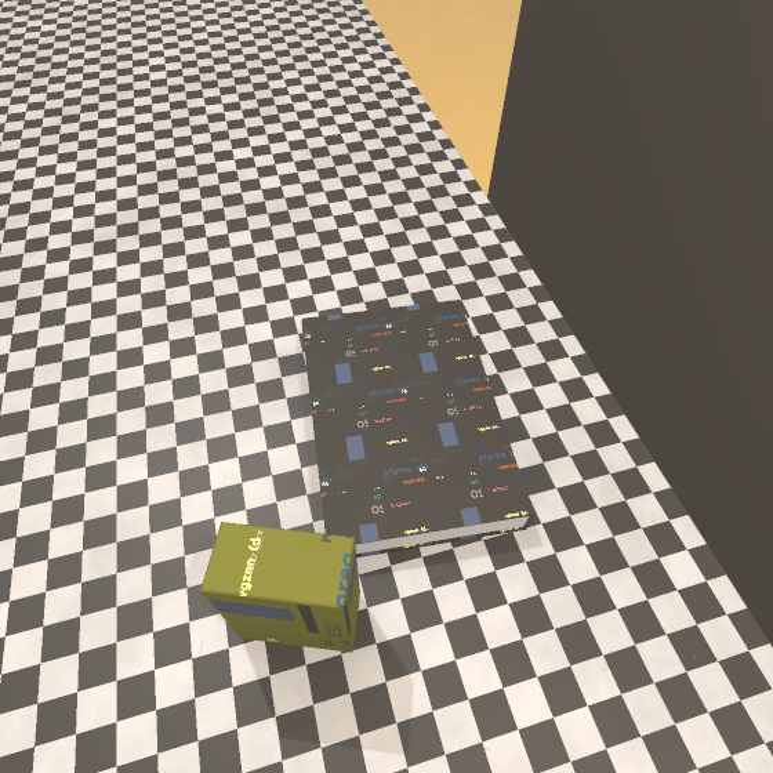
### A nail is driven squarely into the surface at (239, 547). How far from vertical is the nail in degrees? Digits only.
0

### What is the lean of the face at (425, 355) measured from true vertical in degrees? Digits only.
90

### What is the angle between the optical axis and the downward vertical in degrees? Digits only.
36

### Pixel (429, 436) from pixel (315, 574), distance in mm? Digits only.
138

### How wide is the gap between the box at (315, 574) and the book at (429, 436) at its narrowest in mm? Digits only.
16

